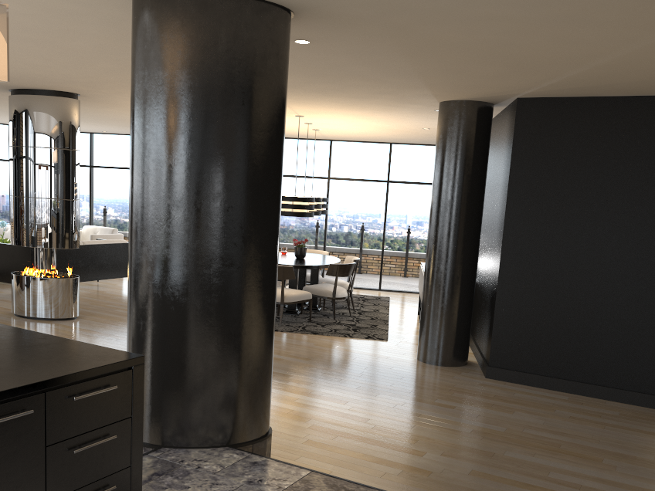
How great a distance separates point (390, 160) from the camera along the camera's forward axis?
1271 cm

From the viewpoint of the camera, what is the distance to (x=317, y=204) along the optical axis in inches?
427

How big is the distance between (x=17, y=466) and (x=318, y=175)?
11.0 meters

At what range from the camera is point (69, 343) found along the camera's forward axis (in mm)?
2712

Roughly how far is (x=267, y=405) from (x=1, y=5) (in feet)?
8.67

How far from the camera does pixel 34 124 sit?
26.4 feet

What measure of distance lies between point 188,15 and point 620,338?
4.74 meters

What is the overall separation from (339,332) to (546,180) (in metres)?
3.27

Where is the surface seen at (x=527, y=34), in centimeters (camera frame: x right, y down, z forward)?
(119, -125, 424)

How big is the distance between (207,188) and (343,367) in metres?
3.57

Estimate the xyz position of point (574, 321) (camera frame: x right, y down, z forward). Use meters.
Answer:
(2.32, 0.72, 6.45)

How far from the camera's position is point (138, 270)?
383cm

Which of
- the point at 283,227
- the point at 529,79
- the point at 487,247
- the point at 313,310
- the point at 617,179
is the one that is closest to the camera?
the point at 529,79

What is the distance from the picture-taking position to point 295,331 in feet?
27.8

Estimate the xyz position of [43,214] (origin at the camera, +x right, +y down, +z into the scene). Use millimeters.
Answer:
(-3394, -374, 8116)

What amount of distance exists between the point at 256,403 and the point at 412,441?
4.61ft

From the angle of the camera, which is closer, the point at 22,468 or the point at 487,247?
the point at 22,468

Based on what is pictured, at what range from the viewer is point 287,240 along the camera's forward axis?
515 inches

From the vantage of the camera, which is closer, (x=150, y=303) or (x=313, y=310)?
(x=150, y=303)

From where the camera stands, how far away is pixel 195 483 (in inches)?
133

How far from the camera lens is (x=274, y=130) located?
3.95 m

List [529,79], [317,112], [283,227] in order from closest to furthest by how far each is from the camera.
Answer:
[529,79] → [317,112] → [283,227]

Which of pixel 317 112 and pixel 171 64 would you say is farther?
pixel 317 112
